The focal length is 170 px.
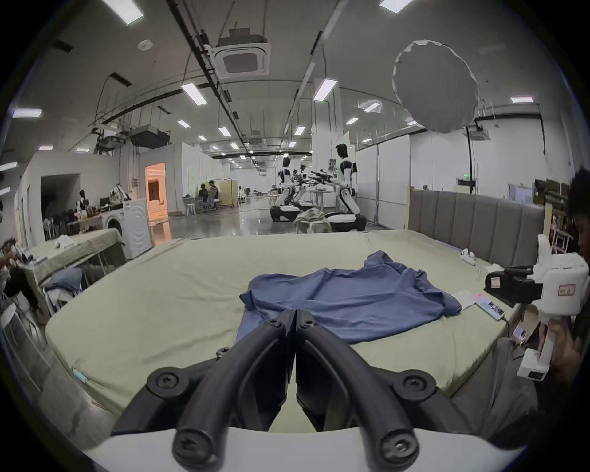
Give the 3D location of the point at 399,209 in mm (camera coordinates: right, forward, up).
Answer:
(1891, 2791, 496)

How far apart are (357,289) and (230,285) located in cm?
40.7

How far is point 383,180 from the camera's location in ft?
10.449

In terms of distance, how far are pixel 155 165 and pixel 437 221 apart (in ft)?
28.879

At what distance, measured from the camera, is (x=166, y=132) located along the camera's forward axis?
16.811ft

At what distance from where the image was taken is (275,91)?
17.913 ft

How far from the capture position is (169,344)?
267 mm

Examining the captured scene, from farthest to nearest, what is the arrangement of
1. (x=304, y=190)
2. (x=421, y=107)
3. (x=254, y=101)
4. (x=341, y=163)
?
(x=254, y=101)
(x=304, y=190)
(x=341, y=163)
(x=421, y=107)

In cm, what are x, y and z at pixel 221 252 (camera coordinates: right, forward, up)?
(-38.6, 85.9, -8.2)

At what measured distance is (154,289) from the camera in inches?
18.40

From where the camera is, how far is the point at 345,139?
3.510m

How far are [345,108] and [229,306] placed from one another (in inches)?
355.01

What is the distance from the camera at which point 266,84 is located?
5.059 metres

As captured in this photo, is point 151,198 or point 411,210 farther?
point 151,198

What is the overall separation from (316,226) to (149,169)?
8110 mm

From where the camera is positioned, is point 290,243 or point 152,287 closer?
point 152,287

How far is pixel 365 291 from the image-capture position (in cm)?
49.2

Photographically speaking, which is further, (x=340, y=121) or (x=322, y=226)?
(x=340, y=121)

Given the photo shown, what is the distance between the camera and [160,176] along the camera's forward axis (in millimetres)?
5761

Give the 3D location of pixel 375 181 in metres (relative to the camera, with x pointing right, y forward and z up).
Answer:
(1.766, 3.456, 1.215)

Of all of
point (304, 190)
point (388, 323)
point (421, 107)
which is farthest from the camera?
point (304, 190)

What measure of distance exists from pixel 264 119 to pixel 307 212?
26.624 feet

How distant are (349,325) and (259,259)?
0.510 metres
